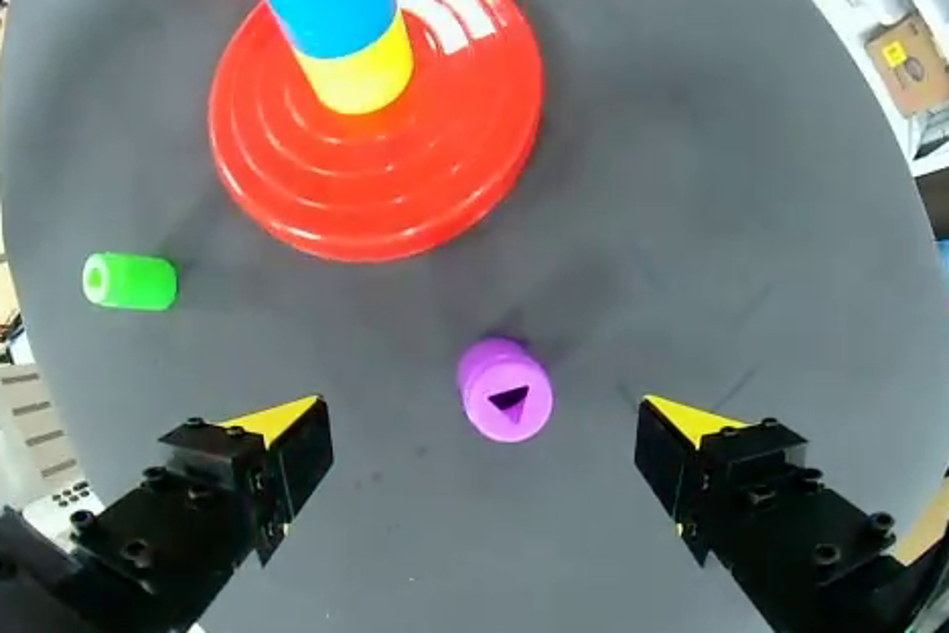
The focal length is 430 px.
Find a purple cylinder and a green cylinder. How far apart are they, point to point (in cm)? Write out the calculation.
Purple cylinder: at (507, 394), depth ≈ 14.6 cm
Green cylinder: at (138, 283), depth ≈ 15.2 cm
Offset in the image plane ≈ 18.0 cm
Depth offset = 15.2 - 14.6 = 0.6 cm
Straight-line distance = √(offset in the image plane² + depth offset²) = √(18.0² + 0.6²) = 18.0 cm
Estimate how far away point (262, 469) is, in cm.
6.6
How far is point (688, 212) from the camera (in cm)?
20.9
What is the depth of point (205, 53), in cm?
19.4
